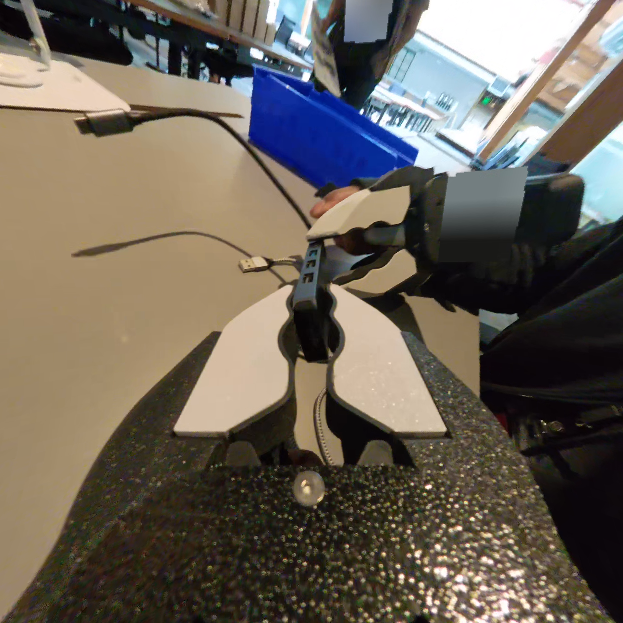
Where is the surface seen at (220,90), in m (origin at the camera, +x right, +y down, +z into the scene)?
(-0.219, -0.532, 0.629)

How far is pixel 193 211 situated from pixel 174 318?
0.15 m

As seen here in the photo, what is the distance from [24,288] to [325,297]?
18.9 cm

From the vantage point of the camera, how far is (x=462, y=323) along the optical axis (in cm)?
35.4

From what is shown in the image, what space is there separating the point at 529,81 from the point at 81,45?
19.934 ft

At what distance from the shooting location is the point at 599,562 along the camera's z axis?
0.13 m

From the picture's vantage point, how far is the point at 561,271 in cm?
31.9

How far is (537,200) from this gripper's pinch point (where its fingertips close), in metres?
0.16

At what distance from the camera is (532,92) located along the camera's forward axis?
13.152ft

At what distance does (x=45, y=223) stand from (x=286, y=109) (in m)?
0.38

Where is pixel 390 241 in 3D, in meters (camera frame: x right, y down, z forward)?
(0.071, -0.064, 0.237)

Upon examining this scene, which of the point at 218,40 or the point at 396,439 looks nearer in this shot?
the point at 396,439

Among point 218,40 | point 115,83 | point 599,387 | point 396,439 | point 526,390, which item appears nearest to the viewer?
point 396,439

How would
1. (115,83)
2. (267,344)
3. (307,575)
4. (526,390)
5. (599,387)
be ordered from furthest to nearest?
(115,83) → (526,390) → (599,387) → (267,344) → (307,575)

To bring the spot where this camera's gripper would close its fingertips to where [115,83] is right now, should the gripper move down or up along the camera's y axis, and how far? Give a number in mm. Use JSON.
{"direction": "up", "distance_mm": 351}

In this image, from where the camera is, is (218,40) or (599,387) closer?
(599,387)

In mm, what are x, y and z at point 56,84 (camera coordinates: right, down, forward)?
(-324, -288, 332)

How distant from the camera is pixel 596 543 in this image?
0.14m

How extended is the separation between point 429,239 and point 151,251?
23.5 cm

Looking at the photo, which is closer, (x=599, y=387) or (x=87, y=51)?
(x=599, y=387)

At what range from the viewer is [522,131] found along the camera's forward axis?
474.0 cm

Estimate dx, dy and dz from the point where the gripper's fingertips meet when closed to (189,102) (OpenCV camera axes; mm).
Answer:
(-228, -383, 346)

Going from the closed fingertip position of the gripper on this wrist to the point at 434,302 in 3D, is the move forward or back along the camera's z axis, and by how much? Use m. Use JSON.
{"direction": "forward", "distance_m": 0.218}

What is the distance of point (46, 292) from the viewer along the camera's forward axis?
16.6cm

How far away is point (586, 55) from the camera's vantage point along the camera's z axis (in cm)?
423.2

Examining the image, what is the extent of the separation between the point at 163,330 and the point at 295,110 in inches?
16.58

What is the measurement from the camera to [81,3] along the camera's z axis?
3.806 ft
